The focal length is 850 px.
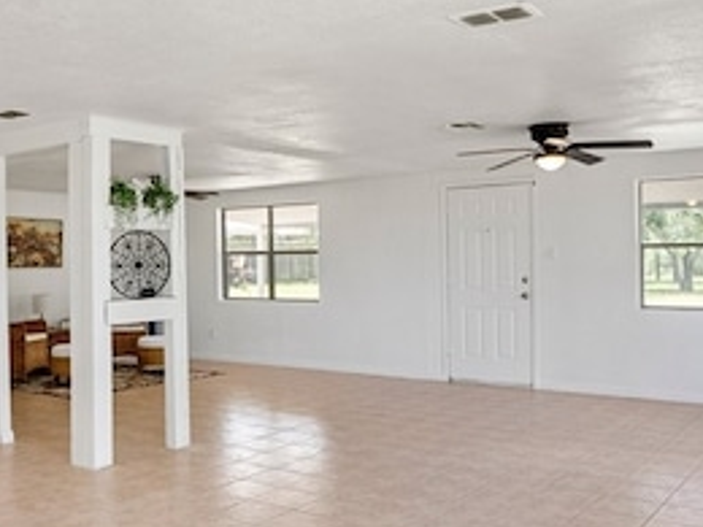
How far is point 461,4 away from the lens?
3079mm

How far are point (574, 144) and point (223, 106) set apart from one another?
2.66 metres

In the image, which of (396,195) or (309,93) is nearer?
(309,93)

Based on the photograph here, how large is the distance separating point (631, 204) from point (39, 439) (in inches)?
212

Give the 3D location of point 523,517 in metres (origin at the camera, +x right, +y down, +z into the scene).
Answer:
(0.83, 1.26, 4.31)

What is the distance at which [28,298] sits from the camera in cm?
956

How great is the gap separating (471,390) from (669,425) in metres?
2.09

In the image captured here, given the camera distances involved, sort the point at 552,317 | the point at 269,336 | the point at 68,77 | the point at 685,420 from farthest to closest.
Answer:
the point at 269,336, the point at 552,317, the point at 685,420, the point at 68,77

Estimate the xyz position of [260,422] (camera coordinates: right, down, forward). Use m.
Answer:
(-0.74, 1.27, 6.70)

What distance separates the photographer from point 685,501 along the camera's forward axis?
4654 millimetres

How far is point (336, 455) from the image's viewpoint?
5.64 meters

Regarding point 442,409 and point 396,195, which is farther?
point 396,195

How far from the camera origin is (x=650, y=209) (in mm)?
7847

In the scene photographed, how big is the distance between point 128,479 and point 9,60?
252 centimetres

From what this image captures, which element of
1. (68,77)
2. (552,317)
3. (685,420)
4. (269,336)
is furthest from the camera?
(269,336)

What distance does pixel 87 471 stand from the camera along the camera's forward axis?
16.6 ft

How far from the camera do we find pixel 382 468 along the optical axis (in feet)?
17.3

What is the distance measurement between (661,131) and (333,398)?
3568mm

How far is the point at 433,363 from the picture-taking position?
355 inches

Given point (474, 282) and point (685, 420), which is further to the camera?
point (474, 282)

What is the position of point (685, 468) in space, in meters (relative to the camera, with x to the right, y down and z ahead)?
(1.96, 1.23, 5.34)

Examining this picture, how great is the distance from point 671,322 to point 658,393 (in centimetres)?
63

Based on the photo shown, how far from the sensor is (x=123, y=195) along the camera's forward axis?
17.2ft
